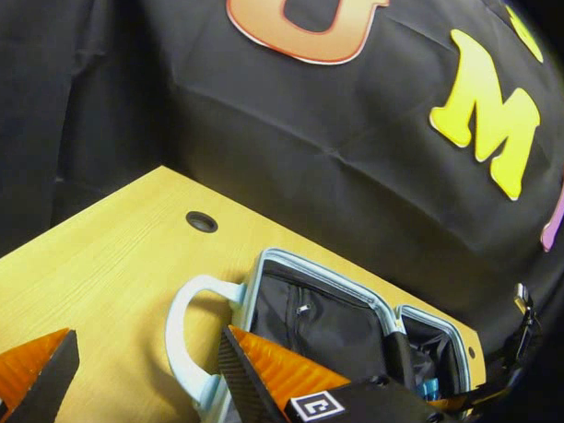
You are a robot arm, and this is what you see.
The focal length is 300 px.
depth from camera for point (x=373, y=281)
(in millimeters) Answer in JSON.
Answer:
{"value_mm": 574}
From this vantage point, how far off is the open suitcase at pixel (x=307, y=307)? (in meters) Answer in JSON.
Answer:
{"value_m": 0.328}
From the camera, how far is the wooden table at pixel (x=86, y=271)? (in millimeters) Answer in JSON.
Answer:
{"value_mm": 220}
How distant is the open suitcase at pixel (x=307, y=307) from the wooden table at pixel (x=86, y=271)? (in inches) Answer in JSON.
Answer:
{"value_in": 9.6}
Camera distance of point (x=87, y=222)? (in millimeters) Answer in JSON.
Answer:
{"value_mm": 277}
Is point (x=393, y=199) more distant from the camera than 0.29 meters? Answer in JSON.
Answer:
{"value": true}
